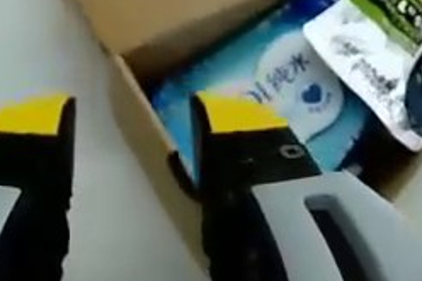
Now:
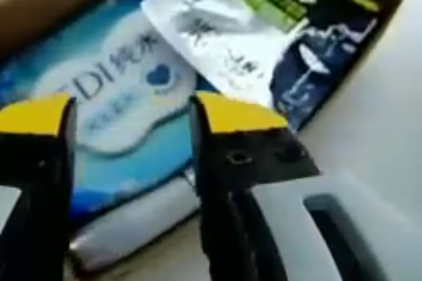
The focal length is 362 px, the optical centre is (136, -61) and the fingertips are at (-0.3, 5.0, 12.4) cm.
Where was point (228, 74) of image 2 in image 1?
[375, 92]
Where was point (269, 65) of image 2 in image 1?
[403, 85]
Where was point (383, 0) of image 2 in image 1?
out of view
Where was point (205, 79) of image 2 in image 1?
[358, 97]
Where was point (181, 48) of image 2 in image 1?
[339, 70]
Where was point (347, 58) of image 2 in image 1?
out of view
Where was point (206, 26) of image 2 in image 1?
[354, 49]
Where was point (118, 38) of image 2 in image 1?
[273, 59]
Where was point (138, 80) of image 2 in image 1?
[294, 99]
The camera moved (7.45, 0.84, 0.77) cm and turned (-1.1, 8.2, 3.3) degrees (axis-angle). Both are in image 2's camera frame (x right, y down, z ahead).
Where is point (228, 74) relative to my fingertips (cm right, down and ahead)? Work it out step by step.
In image 1: (375, 92)
Lens distortion: too large to triangulate
Depth by eye ~ 18.6 cm
Right of the camera ~ 5.1 cm
Down from the camera ~ 7.4 cm
Offset = (right, down, depth) - fingertips = (5.1, 7.4, 18.6) - (-0.3, 5.0, 12.4) = (5.4, 2.4, 6.2) cm
Would closing now pinch that exact spot? no
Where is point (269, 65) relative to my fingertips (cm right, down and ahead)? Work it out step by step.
In image 1: (403, 85)
Lens distortion: too large to triangulate
Depth by eye ~ 19.2 cm
Right of the camera ~ 7.7 cm
Down from the camera ~ 7.3 cm
Offset = (right, down, depth) - fingertips = (7.7, 7.3, 19.2) - (-0.3, 5.0, 12.4) = (8.0, 2.3, 6.8) cm
Would closing now pinch that exact spot? no
